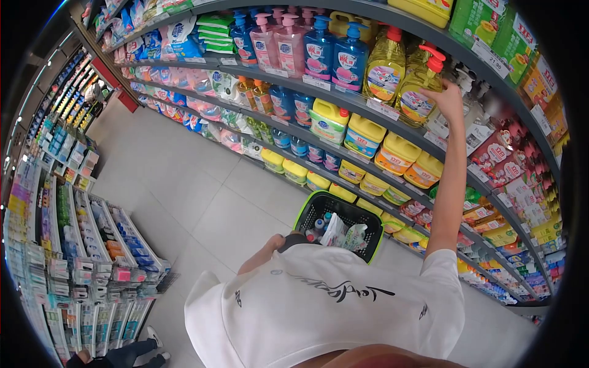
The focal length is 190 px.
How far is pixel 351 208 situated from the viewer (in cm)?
128.9

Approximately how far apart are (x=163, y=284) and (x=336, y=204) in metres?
1.860

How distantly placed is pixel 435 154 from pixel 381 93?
0.257 meters

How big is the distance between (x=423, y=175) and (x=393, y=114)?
13.09 inches

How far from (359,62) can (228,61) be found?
0.551 meters

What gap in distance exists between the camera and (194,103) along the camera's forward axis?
1342mm

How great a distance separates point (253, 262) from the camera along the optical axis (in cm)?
54.7

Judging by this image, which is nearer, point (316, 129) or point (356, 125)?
point (356, 125)

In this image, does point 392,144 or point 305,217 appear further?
point 305,217

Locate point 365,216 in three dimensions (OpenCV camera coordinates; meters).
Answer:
(0.529, 0.185, 1.175)

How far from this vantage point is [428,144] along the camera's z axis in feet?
1.436

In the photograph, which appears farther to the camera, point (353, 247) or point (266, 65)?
point (353, 247)

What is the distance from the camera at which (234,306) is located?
20.6 cm

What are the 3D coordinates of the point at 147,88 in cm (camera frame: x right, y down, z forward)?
(-183.8, -131.1, 170.2)

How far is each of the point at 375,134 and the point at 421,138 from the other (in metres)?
0.207

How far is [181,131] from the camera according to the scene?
6.106ft

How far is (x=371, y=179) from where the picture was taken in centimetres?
93.8

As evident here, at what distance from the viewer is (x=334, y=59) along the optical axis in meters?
0.435

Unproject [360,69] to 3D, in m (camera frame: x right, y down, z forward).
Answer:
(0.206, -0.334, 0.421)

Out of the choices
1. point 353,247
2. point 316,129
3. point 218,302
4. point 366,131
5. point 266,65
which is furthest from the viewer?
point 353,247

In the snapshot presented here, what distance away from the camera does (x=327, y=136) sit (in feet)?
2.547

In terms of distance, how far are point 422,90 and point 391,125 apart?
0.621 ft

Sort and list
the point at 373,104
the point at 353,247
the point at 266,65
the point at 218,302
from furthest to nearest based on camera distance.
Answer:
the point at 353,247 → the point at 266,65 → the point at 373,104 → the point at 218,302
